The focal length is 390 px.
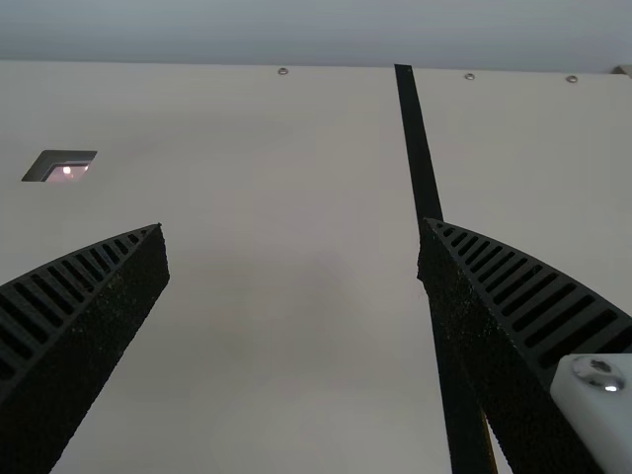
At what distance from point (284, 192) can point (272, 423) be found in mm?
212

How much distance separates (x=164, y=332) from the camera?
29.4cm

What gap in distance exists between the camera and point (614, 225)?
362 millimetres

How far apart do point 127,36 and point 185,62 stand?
0.282ft

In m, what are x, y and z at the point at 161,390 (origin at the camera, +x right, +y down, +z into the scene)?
(-0.108, 0.107, 0.268)

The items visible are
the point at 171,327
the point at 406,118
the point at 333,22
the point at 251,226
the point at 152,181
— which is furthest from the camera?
the point at 333,22

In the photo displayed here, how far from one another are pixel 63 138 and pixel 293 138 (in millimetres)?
264

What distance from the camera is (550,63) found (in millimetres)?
572

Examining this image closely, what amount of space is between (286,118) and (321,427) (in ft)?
1.116

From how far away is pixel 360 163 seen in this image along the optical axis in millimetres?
412

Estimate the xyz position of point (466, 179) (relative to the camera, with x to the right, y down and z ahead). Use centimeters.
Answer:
(15.4, -5.9, 39.8)

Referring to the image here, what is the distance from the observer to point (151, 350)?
28.6 centimetres

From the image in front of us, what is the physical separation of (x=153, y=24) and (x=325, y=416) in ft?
1.880

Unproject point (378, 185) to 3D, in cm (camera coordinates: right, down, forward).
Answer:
(6.2, -5.2, 39.2)

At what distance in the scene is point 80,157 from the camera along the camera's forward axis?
16.56 inches

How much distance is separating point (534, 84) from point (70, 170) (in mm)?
576

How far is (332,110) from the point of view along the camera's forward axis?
47.1 centimetres

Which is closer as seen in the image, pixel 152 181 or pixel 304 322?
pixel 304 322

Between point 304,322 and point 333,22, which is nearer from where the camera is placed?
point 304,322

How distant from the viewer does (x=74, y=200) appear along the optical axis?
1.242ft

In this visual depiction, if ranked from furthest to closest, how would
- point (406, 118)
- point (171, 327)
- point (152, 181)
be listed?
point (406, 118) > point (152, 181) > point (171, 327)

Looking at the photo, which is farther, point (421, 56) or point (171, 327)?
point (421, 56)

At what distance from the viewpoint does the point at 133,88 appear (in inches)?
19.83
